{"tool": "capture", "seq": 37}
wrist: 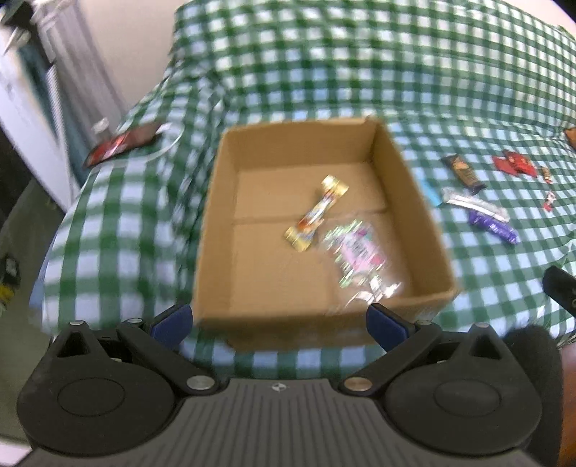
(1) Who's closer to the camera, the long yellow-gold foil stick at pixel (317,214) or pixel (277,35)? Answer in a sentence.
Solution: Depth-wise, of the long yellow-gold foil stick at pixel (317,214) and pixel (277,35), the nearer is the long yellow-gold foil stick at pixel (317,214).
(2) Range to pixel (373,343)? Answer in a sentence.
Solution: The camera is separated from pixel (373,343) by 33.2 centimeters.
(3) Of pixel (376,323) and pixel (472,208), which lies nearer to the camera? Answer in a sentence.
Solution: Of pixel (472,208) and pixel (376,323), the one nearer the lens is pixel (376,323).
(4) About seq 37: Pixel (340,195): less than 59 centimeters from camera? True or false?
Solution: true
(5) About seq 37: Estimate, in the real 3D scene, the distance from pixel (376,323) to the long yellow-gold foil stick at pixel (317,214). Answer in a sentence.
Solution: The actual distance between pixel (376,323) and the long yellow-gold foil stick at pixel (317,214) is close to 29.4 centimeters.
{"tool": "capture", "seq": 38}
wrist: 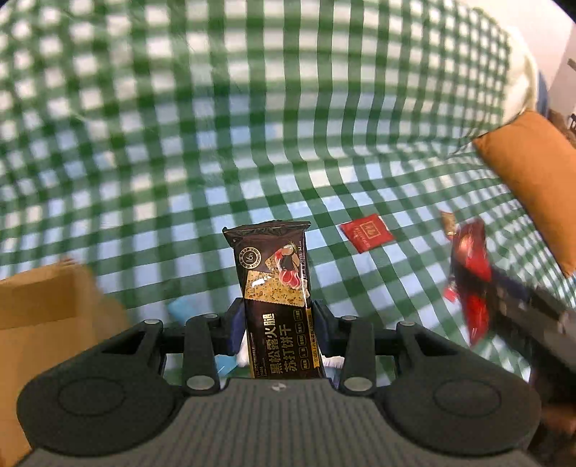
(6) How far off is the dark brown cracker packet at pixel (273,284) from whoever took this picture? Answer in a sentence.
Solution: From where the picture was taken, the dark brown cracker packet at pixel (273,284) is about 14.7 centimeters away.
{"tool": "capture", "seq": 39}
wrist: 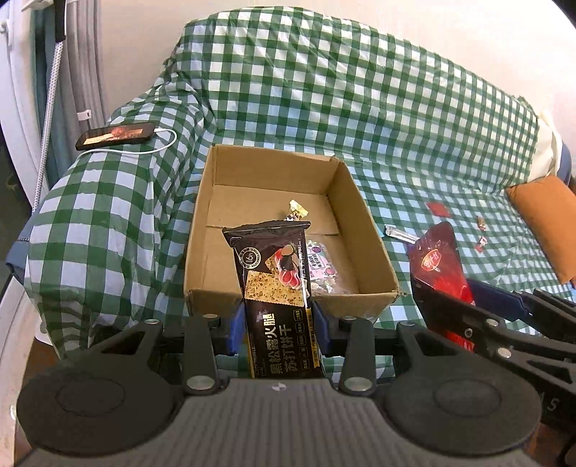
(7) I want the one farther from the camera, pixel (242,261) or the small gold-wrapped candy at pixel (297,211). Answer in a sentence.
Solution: Between pixel (242,261) and the small gold-wrapped candy at pixel (297,211), the one lying at greater depth is the small gold-wrapped candy at pixel (297,211).
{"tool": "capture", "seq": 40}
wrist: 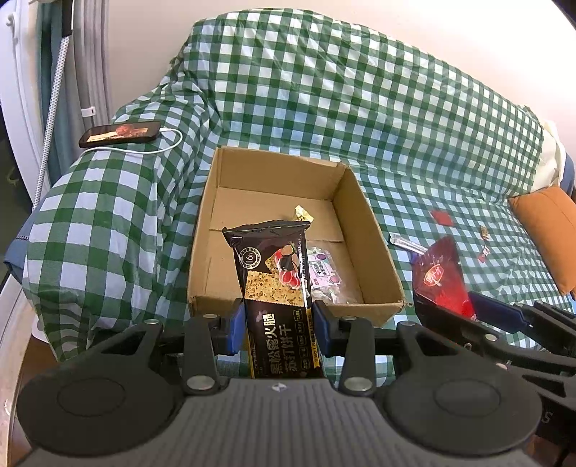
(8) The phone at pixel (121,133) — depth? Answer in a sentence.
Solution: Relative to the camera, the phone at pixel (121,133) sits at a depth of 40.6 centimeters.
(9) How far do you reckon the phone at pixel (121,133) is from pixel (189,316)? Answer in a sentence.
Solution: The distance separating the phone at pixel (121,133) and pixel (189,316) is roughly 35.4 centimeters.
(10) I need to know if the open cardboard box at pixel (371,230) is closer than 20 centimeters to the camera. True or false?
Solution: false
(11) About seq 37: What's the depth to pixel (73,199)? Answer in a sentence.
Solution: The distance from the camera to pixel (73,199) comes out to 63.1 centimeters.
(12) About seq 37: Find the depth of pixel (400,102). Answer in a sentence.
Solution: The z-distance from the camera to pixel (400,102) is 61.3 centimeters.
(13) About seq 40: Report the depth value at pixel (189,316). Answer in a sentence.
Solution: Pixel (189,316) appears at a camera distance of 38.9 centimeters.
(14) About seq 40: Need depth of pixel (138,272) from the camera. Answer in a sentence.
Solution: Pixel (138,272) appears at a camera distance of 34.1 centimeters.
